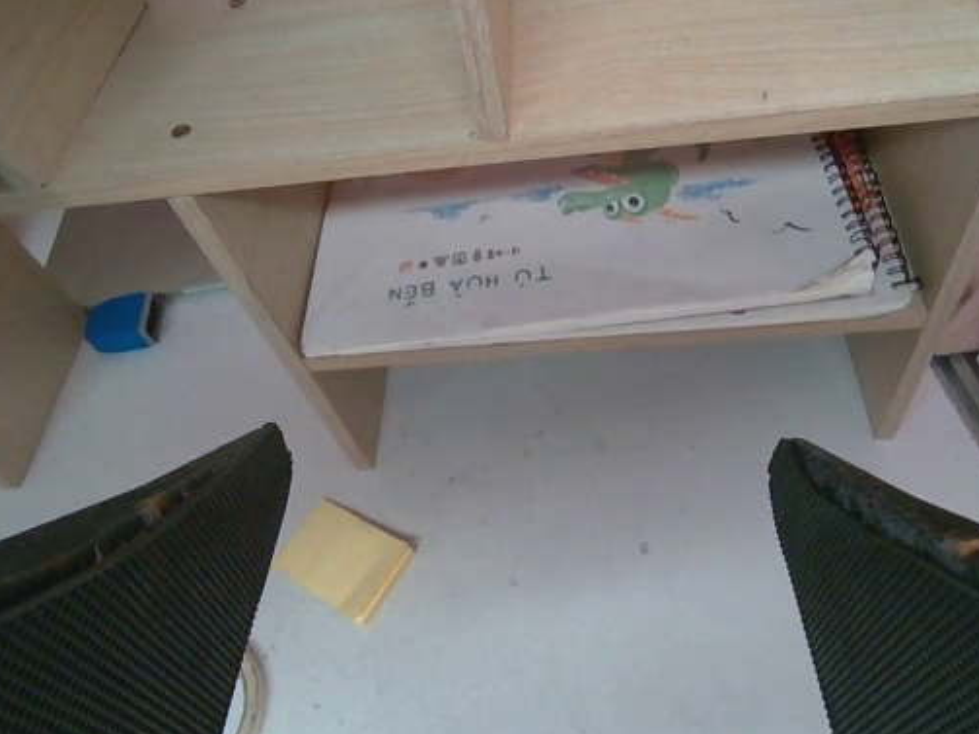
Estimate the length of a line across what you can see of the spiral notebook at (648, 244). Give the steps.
Actual size ≈ 29.8 cm
Edges: (314, 276), (892, 222)
Size in pixels = sqrt((892 - 314)^2 + (276 - 222)^2) = 581 px
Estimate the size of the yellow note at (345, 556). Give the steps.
Actual size ≈ 5.3 cm
Edges: (317, 597), (371, 520)
Size in pixels = sqrt((371 - 317)^2 + (597 - 520)^2) = 94 px
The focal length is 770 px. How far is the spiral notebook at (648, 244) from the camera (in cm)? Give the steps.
Distance from the camera = focal length * actual size / size in pixels = 770 * 29.8 / 581 = 39.5 cm
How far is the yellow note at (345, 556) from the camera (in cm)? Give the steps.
Distance from the camera = focal length * actual size / size in pixels = 770 * 5.3 / 94 = 43.4 cm
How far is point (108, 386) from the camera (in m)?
0.566
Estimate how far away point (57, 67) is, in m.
0.313
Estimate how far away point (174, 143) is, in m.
0.309
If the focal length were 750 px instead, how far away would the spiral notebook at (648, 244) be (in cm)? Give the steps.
Distance from the camera = focal length * actual size / size in pixels = 750 * 29.8 / 581 = 38.5 cm
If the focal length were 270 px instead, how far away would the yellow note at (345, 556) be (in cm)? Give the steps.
Distance from the camera = focal length * actual size / size in pixels = 270 * 5.3 / 94 = 15.2 cm
